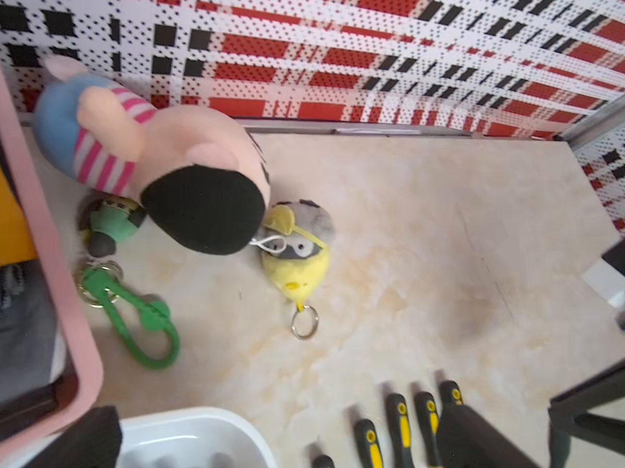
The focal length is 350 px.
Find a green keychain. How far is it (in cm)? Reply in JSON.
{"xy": [99, 284], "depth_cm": 25.9}
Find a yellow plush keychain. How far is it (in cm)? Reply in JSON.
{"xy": [297, 224], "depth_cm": 29.3}
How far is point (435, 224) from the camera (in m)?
0.434
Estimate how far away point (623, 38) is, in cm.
46.7
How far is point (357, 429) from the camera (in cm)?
29.2
